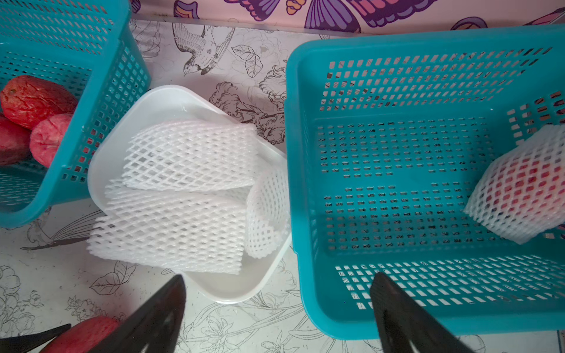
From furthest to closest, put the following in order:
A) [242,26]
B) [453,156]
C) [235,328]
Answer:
[242,26], [453,156], [235,328]

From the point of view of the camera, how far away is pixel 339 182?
28.5cm

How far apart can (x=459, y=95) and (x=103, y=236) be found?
0.454 metres

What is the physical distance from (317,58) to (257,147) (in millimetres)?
112

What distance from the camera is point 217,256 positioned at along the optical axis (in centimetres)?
20.1

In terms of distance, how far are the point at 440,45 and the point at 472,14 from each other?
190 mm

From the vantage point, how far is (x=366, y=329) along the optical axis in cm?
15.7

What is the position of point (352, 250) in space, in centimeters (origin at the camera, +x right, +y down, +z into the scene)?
(10.2, 9.7, 26.7)

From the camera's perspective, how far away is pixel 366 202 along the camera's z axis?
0.278 metres

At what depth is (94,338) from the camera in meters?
0.215

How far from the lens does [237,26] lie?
0.357 metres

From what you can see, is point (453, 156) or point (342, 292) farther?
point (453, 156)

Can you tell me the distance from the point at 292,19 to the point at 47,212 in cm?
47.8

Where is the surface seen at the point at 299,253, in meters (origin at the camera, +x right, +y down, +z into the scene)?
(0.019, 0.064, 0.171)

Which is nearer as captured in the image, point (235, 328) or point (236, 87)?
point (235, 328)

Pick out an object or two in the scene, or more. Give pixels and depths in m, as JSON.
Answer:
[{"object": "white tub", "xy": [232, 290], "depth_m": 0.206}]

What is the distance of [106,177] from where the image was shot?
23.8 centimetres

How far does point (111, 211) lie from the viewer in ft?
0.636
